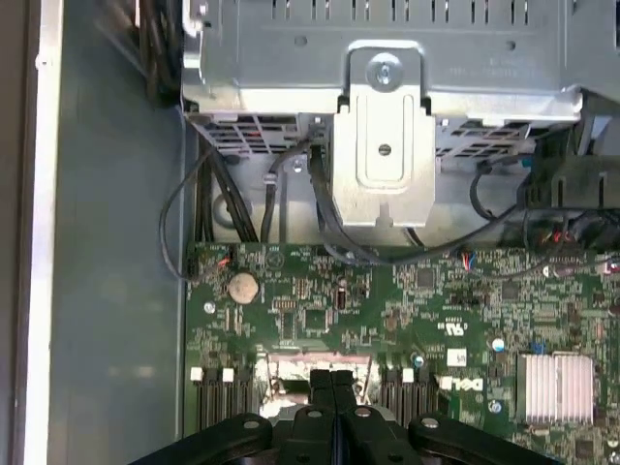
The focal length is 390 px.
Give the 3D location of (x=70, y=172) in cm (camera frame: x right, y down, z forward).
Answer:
(-8.5, -2.3, 13.7)

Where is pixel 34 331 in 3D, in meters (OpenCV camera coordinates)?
(-0.082, 0.028, 0.114)

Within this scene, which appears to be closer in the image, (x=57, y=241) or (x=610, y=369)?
(x=57, y=241)

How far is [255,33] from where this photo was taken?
0.594 ft

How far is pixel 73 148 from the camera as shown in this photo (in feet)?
0.45

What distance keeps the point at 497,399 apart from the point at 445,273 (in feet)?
0.30

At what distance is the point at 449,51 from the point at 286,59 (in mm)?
78

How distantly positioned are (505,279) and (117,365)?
9.42 inches

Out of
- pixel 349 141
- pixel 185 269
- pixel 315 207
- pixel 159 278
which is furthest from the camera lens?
pixel 315 207

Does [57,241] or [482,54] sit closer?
[57,241]

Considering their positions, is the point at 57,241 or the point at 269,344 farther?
the point at 269,344

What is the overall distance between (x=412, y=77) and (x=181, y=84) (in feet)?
0.36

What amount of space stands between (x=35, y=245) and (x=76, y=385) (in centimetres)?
6.1

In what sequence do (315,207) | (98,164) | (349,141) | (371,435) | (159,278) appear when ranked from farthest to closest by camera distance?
(315,207)
(159,278)
(349,141)
(98,164)
(371,435)

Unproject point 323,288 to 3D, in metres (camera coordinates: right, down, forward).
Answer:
(0.010, 0.035, 0.261)

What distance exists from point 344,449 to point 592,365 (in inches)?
9.04

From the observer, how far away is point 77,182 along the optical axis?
14.1 centimetres

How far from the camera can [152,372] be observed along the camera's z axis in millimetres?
216

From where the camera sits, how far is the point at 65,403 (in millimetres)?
136

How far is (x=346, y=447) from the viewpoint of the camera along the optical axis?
110 millimetres

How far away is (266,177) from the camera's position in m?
0.27

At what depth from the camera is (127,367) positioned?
185 mm

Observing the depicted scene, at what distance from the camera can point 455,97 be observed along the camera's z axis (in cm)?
18.3
